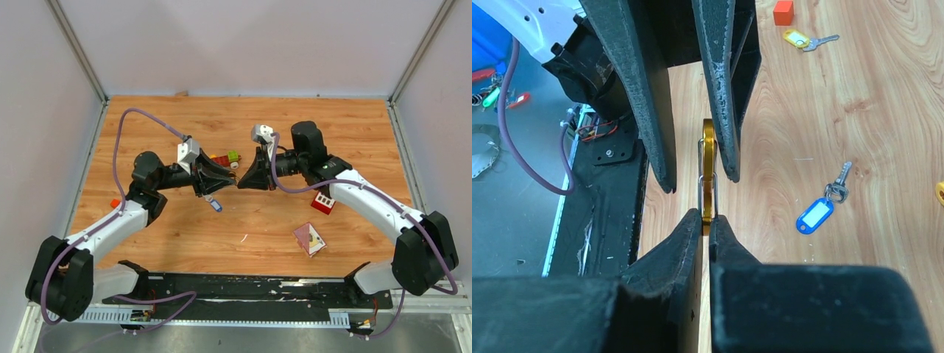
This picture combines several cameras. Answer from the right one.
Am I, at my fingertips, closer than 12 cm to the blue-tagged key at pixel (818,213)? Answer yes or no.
No.
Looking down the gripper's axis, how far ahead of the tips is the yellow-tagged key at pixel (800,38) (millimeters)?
384 mm.
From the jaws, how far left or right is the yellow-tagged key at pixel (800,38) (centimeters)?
12.2 cm right.
